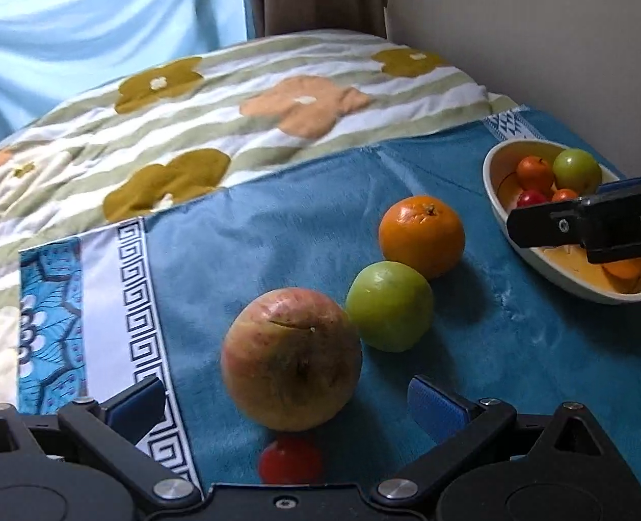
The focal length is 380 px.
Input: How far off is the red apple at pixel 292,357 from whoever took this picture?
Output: That's 16.6 centimetres.
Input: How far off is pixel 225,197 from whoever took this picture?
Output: That's 33.5 centimetres.
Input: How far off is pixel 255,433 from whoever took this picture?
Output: That's 20.0 centimetres.
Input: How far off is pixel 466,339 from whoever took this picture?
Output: That's 23.6 centimetres.
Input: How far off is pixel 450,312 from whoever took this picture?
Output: That's 24.9 centimetres.
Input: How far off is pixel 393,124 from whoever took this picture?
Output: That's 77.0 centimetres.
